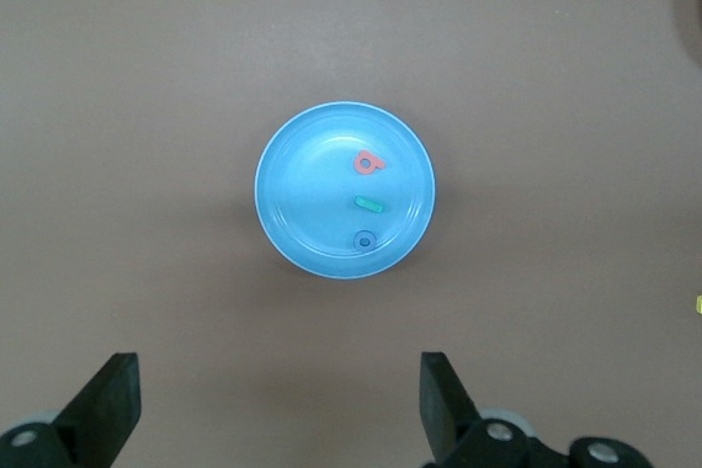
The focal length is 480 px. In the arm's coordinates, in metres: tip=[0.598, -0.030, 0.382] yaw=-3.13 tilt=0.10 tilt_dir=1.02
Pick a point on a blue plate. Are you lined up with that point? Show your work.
Blue plate: at (345, 189)
Spot straight below the gripper: (320, 179)
Gap right in the picture ≈ 0.028 m
Gap up in the picture ≈ -0.011 m
Picture right, in the arm's axes = (cos(yaw), sin(yaw)) = (cos(-3.13), sin(-3.13)) = (-1.000, -0.012)
Picture up, in the arm's axes = (-sin(yaw), cos(yaw)) = (0.012, -1.000)
Move = gap right · picture right + gap up · picture up = 0.028 · (-1.000, -0.012) + (-0.011) · (0.012, -1.000) = (-0.028, 0.011) m
Target = tip + move = (0.598, -0.030) + (-0.028, 0.011) = (0.570, -0.019) m
Length of the move = √((-0.028)² + 0.011²) = 0.030 m
Lined up (within 0.02 m)? 0.030 ≥ 0.02, so no
